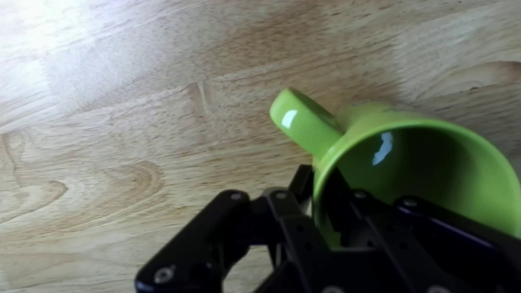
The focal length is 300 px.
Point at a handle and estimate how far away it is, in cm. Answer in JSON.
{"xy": [301, 118], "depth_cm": 14.2}
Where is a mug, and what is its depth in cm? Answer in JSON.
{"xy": [402, 153], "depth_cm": 21.1}
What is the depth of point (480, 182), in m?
0.149
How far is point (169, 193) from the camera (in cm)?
25.5
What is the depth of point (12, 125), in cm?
26.5
